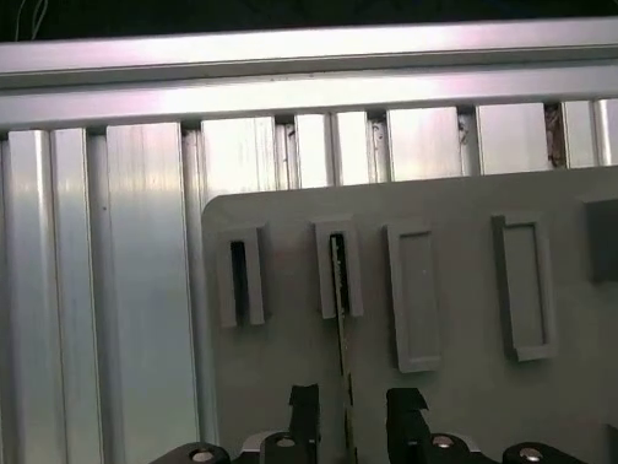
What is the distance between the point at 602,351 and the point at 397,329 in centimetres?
9.2

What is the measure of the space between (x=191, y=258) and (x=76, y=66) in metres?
0.094

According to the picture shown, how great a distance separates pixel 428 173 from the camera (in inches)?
8.21

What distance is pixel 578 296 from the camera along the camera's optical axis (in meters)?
0.203

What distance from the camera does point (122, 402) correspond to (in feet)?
0.670

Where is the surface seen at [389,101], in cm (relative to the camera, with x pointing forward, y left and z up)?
(21.0, -3.5, 5.7)

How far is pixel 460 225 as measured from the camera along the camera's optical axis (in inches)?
7.91

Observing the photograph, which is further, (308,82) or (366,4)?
(366,4)

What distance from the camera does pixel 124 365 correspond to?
0.670 ft

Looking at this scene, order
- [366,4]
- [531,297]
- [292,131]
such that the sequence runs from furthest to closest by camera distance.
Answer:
[366,4] → [292,131] → [531,297]

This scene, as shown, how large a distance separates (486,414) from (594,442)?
1.89 inches

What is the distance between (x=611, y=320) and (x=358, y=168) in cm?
12.6

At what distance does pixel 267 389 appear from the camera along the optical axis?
19.9 cm

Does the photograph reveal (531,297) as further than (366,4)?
No

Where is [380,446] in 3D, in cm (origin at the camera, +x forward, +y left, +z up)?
(19.9, -2.9, -8.7)

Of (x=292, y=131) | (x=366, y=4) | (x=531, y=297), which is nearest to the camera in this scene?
(x=531, y=297)

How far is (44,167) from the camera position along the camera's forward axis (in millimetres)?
206

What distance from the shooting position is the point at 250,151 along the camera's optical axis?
0.208 meters

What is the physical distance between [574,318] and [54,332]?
0.218 metres

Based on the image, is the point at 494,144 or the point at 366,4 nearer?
the point at 494,144

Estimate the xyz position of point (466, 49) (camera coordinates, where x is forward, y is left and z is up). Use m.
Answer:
(0.210, -0.070, 0.081)

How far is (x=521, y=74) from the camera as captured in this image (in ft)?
0.695

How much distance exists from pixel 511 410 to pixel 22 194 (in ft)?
0.734
